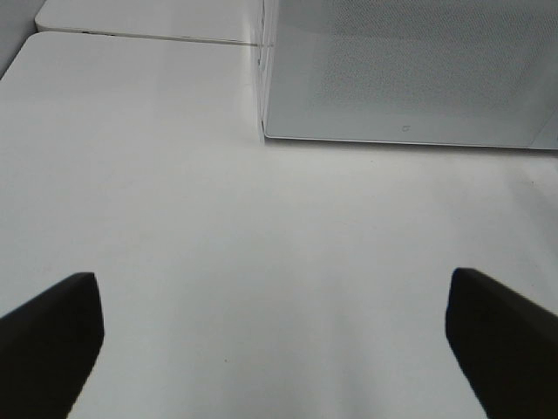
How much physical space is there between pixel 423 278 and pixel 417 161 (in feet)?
0.542

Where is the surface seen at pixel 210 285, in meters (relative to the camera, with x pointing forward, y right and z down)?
(0.400, -0.062, 0.088)

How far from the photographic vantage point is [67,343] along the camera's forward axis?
0.102 metres

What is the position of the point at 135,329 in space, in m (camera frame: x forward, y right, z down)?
(0.368, -0.120, 0.118)

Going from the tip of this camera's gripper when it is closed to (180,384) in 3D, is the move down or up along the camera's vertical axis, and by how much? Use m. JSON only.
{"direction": "down", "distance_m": 0.120}

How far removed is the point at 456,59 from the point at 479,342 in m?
0.411

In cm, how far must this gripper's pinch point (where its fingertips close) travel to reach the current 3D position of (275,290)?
28.7

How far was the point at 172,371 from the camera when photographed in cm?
34.7

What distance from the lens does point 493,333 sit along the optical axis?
100 mm

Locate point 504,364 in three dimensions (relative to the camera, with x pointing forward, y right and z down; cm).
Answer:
(9.7, 5.1, 3.9)

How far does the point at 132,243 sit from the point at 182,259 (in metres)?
0.054

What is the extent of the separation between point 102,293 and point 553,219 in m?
0.477

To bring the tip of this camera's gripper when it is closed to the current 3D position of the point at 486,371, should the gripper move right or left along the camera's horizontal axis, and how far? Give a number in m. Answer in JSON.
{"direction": "right", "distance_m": 0.050}

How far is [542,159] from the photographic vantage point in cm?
55.2

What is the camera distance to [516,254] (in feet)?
1.474

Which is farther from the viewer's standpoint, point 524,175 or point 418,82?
point 524,175

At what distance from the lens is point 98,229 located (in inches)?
17.06

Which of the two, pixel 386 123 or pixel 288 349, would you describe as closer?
pixel 288 349

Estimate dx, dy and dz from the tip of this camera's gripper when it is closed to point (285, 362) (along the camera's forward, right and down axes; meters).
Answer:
(0.237, 0.007, 0.111)

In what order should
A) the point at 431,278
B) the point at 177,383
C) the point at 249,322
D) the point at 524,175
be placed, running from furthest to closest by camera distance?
the point at 524,175
the point at 431,278
the point at 249,322
the point at 177,383

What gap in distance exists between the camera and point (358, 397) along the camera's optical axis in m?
0.343

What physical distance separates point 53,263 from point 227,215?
0.170 m

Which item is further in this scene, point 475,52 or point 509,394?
point 475,52

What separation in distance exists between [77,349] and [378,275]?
1.146ft

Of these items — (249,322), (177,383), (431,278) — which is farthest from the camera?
(431,278)

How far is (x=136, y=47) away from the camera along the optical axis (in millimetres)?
658

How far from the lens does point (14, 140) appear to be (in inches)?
19.97
